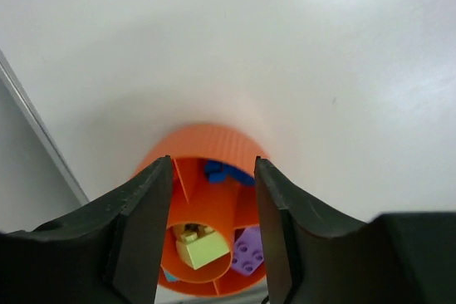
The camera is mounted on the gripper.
fingertips → the yellow-green lego: 0.12m
fingertips → the studded purple brick: 0.17m
